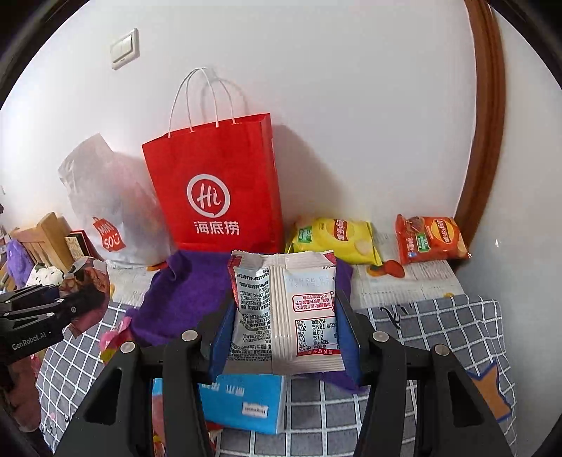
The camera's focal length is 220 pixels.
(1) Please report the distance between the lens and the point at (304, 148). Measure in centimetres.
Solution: 39.5 centimetres.
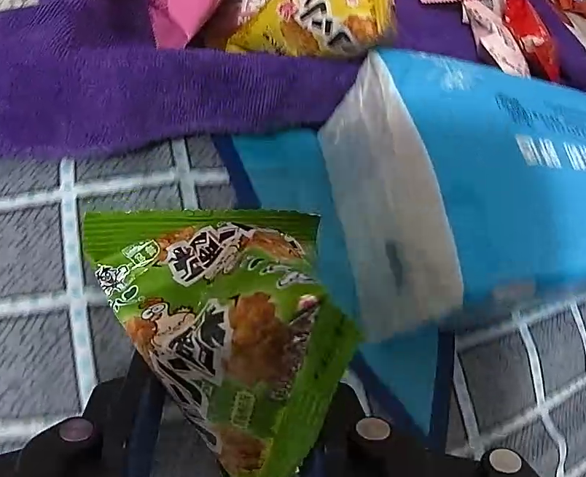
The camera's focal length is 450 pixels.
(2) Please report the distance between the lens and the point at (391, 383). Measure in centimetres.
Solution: 14.5 centimetres.
